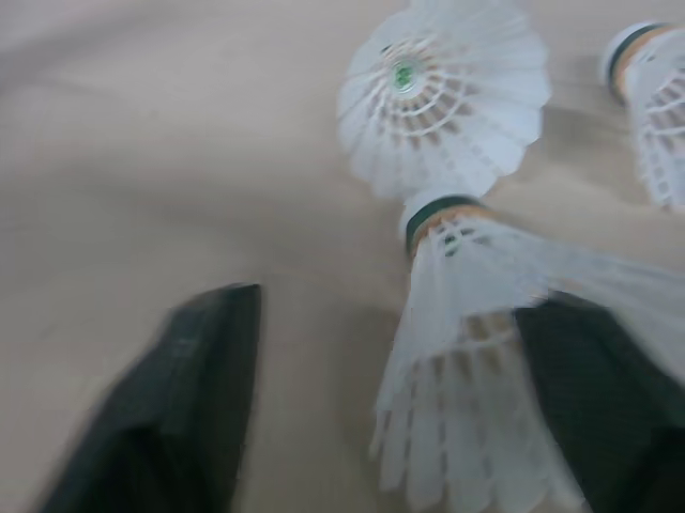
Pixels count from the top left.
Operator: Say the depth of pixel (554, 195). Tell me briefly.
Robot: Around 15.2 cm.
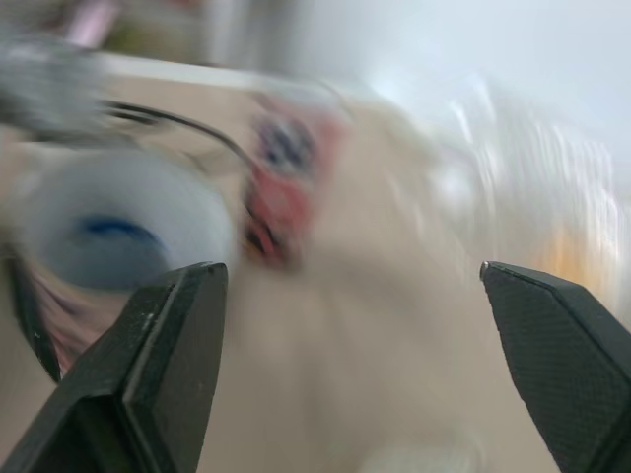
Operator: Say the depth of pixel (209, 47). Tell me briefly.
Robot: Around 90.8 cm.
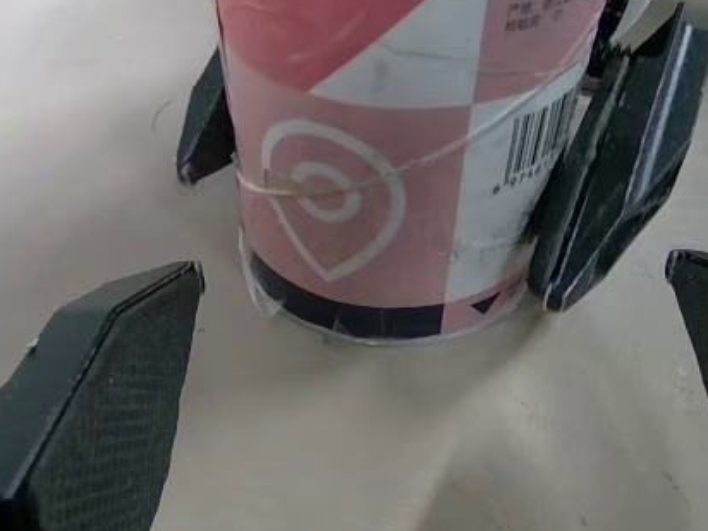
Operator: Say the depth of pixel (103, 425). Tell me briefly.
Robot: Around 7.2 cm.
